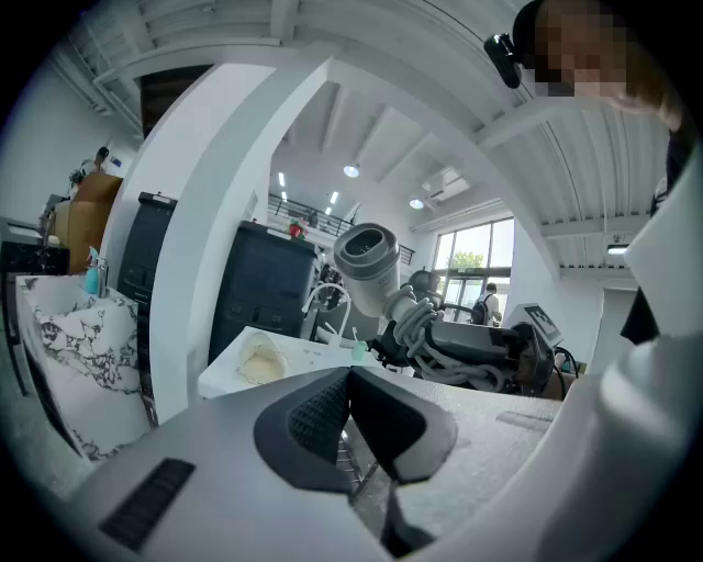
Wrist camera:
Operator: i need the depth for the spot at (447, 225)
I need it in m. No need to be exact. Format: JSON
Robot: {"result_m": 6.0}
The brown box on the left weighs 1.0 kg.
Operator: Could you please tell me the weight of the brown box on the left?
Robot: The brown box on the left weighs 1.0 kg.
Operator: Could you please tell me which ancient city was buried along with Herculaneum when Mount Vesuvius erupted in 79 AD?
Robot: The city of Pompeii was buried along with Herculaneum in that eruption.
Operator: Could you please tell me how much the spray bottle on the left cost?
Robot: I'm sorry, but the photo doesn't show what the spray bottle cost, so I can't tell.
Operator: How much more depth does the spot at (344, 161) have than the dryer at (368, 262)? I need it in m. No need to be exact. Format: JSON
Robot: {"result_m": 5.1}
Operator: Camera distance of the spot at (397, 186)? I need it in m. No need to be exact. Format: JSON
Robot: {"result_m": 6.0}
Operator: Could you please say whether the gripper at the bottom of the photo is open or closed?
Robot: The gripper appears to be closed, with its dark fingertips meeting.
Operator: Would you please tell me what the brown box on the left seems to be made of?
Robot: The brown box seems to be made of cardboard.
